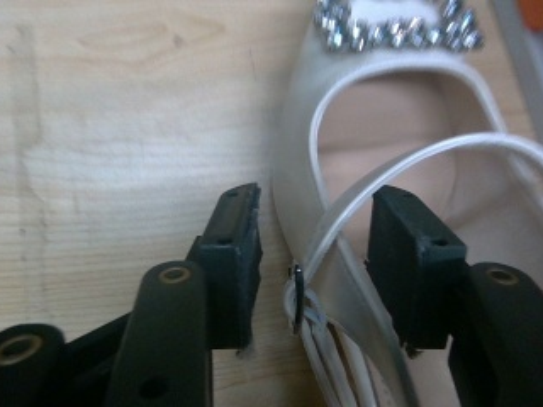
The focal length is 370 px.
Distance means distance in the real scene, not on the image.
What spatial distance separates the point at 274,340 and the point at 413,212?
0.081 meters

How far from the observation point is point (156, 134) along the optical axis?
0.498 ft

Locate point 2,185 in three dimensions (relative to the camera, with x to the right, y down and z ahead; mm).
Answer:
(-103, -7, 142)

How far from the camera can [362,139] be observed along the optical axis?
0.525ft

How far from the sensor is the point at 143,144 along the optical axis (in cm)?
15.0

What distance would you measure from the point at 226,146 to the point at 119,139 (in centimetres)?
4.3

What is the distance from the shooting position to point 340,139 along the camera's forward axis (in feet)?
0.519

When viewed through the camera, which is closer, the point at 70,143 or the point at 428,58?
the point at 428,58

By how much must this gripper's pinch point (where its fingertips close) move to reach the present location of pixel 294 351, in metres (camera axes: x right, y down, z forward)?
(-0.005, 0.050, 0.027)

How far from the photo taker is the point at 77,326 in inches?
5.27

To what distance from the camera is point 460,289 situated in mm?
69

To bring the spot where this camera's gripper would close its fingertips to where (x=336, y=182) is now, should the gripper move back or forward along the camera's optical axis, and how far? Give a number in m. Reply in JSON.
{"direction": "forward", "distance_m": 0.039}

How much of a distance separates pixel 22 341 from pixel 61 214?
0.307ft

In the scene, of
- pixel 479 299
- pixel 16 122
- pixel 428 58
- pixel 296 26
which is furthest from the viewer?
pixel 296 26

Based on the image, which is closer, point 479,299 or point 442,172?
point 479,299

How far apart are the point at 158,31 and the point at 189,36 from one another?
0.044 feet

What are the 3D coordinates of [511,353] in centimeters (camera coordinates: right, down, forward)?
(3.4, 2.1, 5.1)

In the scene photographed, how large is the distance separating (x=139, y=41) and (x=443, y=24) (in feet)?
0.403

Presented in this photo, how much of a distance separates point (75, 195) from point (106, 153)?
0.066ft

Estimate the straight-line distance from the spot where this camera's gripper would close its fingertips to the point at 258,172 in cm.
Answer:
4.9

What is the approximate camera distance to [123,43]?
0.159m

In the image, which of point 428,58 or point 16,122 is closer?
point 428,58

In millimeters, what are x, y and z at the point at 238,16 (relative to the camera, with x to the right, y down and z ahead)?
(-15, -86, 168)

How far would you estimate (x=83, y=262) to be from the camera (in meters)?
0.139

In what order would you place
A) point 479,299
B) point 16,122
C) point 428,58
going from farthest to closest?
1. point 16,122
2. point 428,58
3. point 479,299

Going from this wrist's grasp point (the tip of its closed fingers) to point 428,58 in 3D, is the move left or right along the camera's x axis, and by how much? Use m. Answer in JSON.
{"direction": "right", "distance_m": 0.041}

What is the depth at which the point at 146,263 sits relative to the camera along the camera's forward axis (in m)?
0.140
